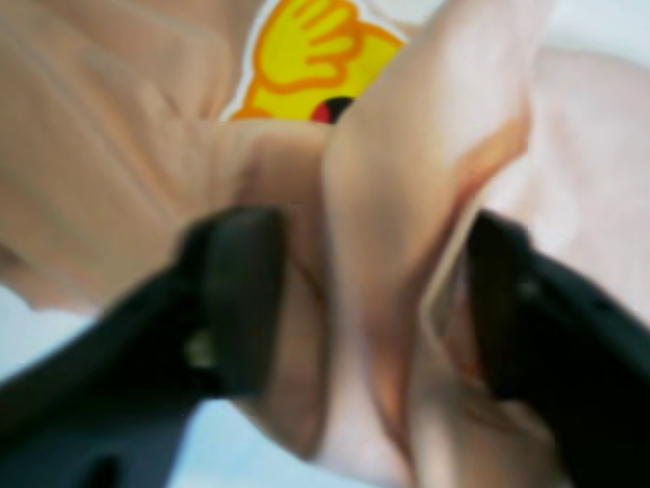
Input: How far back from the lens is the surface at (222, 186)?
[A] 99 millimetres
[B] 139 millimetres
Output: [B] 139 millimetres
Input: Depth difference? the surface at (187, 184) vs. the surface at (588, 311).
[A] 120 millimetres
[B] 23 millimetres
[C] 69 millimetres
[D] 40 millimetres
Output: [C] 69 millimetres
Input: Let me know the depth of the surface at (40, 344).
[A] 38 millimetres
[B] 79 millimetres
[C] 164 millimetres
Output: [C] 164 millimetres
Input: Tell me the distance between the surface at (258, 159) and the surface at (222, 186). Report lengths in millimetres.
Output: 14 millimetres
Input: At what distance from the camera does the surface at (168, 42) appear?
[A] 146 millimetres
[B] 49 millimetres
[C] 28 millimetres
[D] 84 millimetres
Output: [A] 146 millimetres
